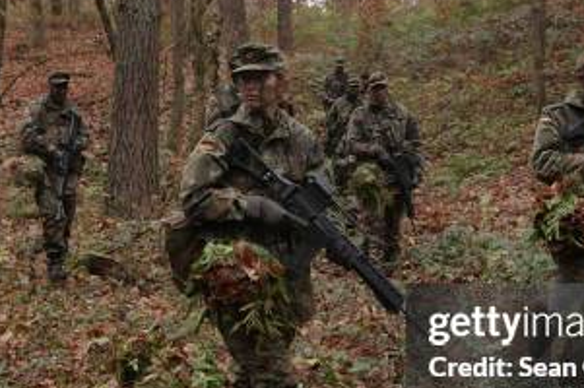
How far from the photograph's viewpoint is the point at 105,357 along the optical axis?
6380 millimetres

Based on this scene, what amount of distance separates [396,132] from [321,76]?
42.5ft

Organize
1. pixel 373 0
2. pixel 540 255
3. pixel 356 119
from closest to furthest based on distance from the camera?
pixel 540 255 < pixel 356 119 < pixel 373 0

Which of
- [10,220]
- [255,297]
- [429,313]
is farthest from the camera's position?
[10,220]

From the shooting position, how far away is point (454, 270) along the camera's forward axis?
30.4 ft

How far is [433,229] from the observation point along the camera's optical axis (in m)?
12.2

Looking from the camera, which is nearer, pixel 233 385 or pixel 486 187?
pixel 233 385

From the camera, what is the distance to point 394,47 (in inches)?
1003

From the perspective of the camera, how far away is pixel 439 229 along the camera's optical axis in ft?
39.6

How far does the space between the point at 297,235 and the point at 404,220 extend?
856cm

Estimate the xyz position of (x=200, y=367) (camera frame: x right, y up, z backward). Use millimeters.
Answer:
(-656, -1251, -5956)

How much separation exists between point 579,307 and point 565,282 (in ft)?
0.65

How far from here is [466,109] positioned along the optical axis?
19445 mm

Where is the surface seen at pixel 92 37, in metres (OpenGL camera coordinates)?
(-6.79, 5.30, -28.35)

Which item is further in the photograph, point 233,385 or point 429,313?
point 429,313

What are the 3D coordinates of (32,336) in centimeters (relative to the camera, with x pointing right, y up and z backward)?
(-228, -125, -727)

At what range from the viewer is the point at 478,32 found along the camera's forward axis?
2442 cm

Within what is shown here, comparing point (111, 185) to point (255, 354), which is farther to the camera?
point (111, 185)

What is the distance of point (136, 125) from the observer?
11.8 metres

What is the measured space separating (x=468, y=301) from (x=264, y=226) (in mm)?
3418

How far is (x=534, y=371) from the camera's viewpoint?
590 centimetres

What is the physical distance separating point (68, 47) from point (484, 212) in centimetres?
1867

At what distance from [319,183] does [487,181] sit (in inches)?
432
